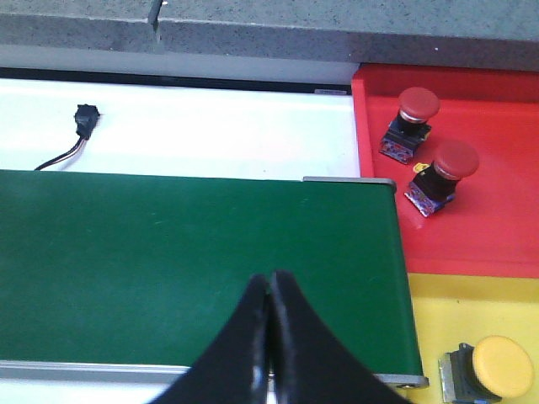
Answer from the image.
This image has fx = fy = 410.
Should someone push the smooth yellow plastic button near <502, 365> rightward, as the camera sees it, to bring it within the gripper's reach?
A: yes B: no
B

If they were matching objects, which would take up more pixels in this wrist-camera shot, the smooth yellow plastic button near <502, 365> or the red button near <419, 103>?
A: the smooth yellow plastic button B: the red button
A

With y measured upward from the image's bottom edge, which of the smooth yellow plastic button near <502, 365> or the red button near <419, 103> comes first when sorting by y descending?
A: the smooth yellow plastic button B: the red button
B

